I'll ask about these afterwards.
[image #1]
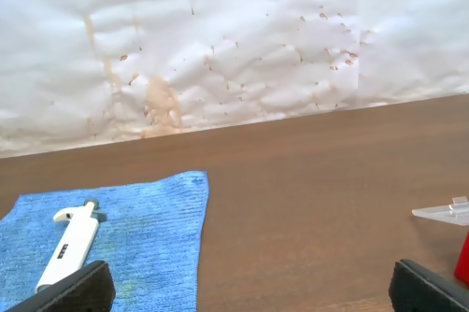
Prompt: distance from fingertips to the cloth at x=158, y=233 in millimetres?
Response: 290

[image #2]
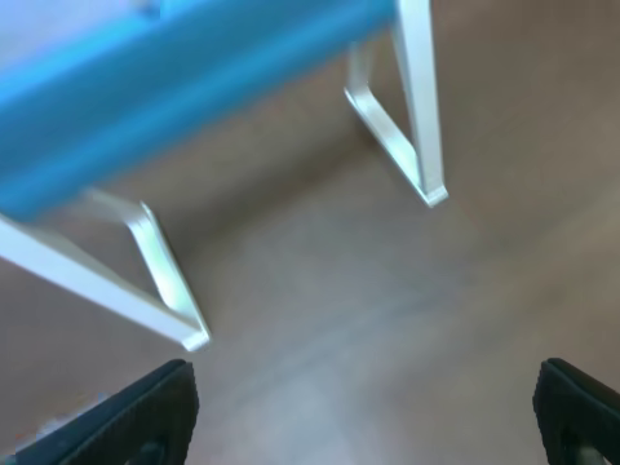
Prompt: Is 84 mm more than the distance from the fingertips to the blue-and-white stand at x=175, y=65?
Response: no

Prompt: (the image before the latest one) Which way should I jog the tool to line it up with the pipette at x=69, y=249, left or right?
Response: left

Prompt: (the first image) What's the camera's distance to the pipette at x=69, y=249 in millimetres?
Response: 329

